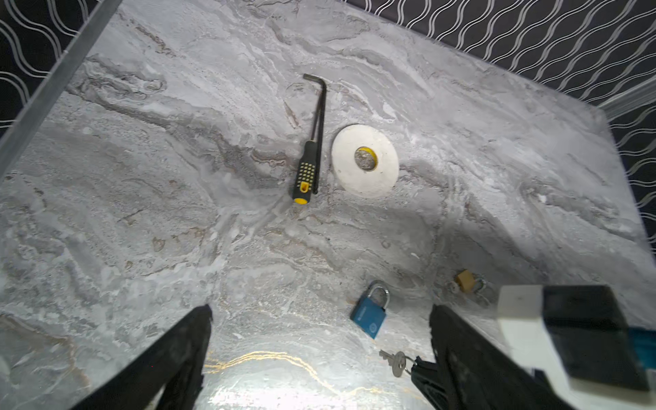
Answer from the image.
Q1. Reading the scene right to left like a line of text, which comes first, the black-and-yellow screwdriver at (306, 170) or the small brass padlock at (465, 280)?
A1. the small brass padlock

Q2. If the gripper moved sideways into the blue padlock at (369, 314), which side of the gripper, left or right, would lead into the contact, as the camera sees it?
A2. right

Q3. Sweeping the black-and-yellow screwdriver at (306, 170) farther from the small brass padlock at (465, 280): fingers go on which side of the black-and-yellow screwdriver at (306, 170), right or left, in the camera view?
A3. right

